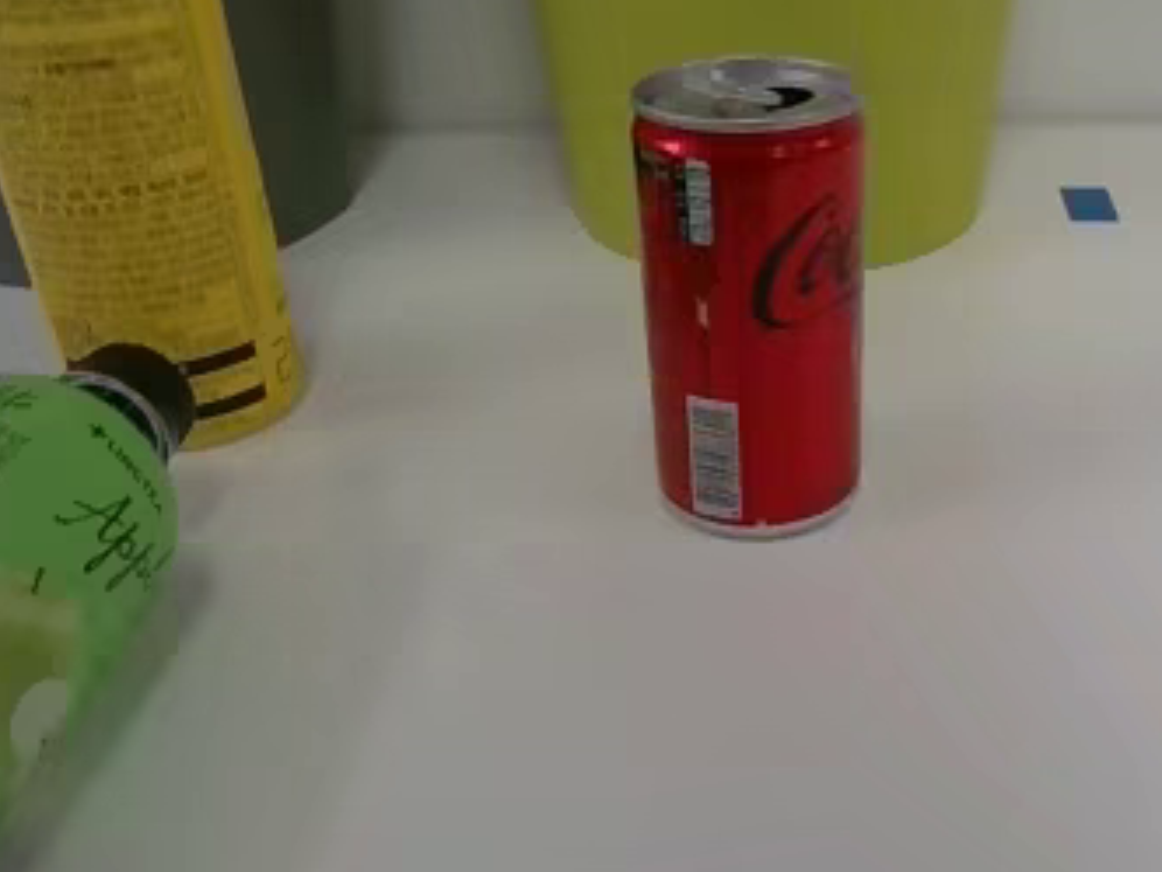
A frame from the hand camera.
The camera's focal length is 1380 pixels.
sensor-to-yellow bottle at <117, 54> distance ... 32.6 centimeters
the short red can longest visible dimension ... 11.1 centimeters
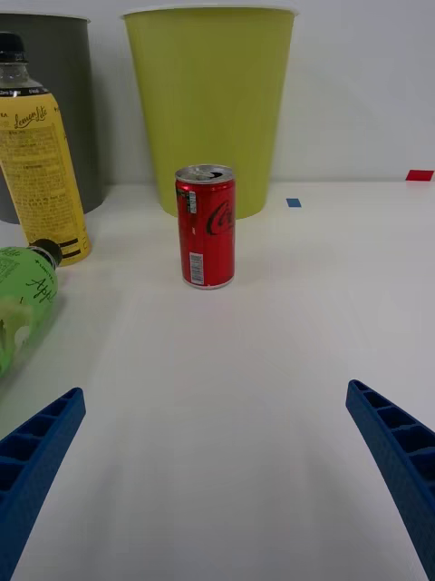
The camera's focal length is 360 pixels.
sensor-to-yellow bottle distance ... 32.6 centimeters
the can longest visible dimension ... 11.1 centimeters
